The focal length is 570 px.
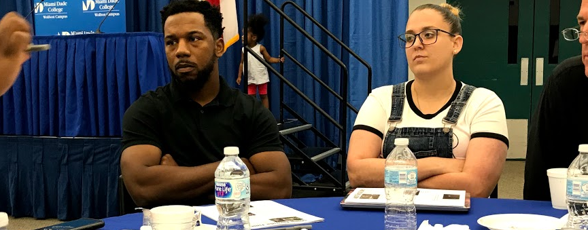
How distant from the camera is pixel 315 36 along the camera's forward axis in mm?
5437

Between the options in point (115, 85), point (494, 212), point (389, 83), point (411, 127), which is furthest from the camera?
point (389, 83)

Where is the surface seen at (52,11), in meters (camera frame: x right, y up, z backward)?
(-2.25, 0.96, -5.18)

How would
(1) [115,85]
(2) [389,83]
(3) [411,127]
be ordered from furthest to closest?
(2) [389,83]
(1) [115,85]
(3) [411,127]

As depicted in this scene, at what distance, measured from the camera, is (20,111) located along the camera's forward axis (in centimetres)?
440

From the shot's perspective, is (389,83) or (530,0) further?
(530,0)

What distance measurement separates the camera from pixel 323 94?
214 inches

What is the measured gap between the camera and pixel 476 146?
2.12 meters

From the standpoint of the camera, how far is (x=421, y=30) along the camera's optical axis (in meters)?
2.34

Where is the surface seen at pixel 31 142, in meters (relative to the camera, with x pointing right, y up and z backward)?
(-2.08, -0.22, -4.37)

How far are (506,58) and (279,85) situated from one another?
2.58 meters

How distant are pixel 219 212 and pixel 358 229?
1.19 feet

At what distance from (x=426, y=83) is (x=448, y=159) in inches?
14.9

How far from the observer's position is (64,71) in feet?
14.1

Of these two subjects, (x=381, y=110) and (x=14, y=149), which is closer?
(x=381, y=110)

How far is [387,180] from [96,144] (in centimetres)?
320

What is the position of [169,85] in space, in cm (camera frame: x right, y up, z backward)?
(-54, 13, -242)

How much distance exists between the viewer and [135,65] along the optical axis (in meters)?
4.09

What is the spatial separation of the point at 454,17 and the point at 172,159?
130 cm

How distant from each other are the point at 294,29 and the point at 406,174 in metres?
4.02

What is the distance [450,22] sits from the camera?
2.38 m

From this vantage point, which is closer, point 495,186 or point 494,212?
point 494,212

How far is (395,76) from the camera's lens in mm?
5137
